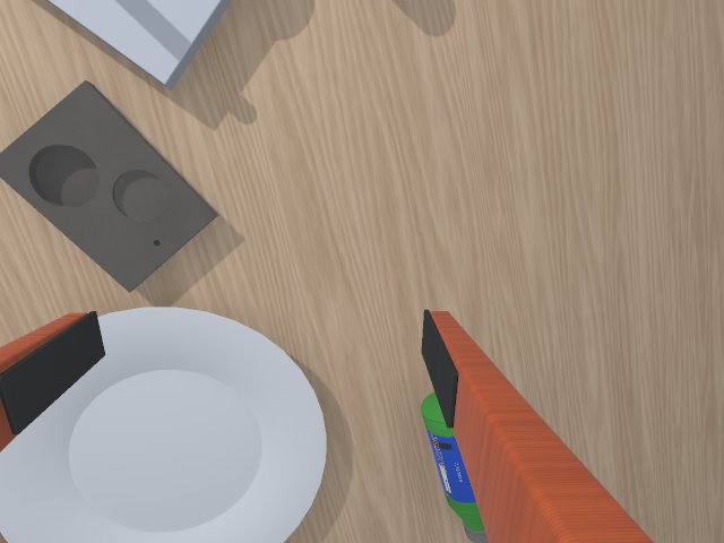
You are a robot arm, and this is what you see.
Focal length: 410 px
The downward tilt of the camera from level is 74 deg.
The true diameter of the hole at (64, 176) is 4.1 centimeters.
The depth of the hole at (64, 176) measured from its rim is 0.9 centimeters.
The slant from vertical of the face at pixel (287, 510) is 82 deg.
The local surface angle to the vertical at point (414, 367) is 90 deg.
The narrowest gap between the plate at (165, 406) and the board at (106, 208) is 1.2 centimeters.
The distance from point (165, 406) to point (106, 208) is 15.5 centimeters.
